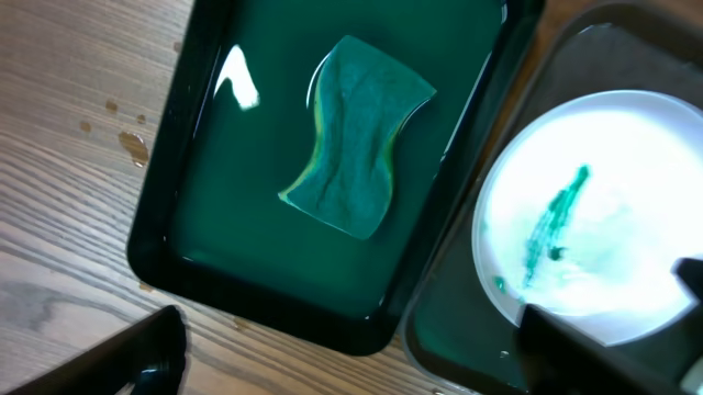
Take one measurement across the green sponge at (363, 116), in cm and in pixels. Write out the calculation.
Physical span ≈ 11.0 cm
Opposite edges: (321, 221), (388, 56)
Apparent span = √((388 − 321)² + (221 − 56)²) = 178 px
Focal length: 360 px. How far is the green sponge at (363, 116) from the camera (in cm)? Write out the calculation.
Distance = focal length × physical span / apparent span = 360 × 11.0 / 178 = 22.2 cm
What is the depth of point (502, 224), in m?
0.259
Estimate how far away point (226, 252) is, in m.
0.267
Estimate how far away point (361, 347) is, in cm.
25.0
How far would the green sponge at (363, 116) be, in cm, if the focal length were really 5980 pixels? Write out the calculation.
Distance = focal length × physical span / apparent span = 5980 × 11.0 / 178 = 369.6 cm
